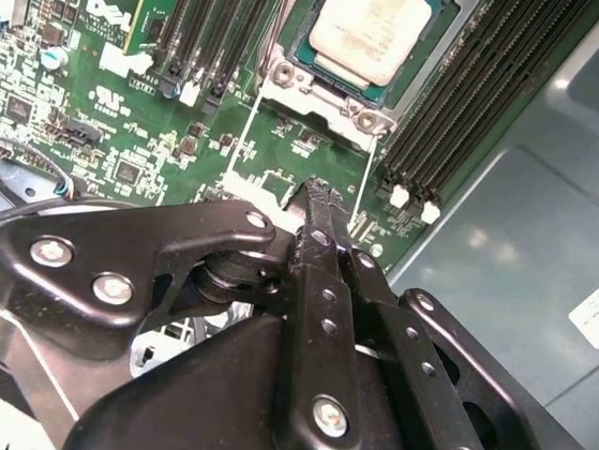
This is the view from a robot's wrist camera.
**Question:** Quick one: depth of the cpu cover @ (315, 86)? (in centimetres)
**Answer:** ~20.0 cm.

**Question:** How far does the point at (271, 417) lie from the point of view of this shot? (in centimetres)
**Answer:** ~6.3 cm.

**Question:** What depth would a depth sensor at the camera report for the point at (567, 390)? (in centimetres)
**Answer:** ~14.0 cm.

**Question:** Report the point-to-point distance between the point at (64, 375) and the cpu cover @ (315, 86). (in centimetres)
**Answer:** ~17.0 cm.

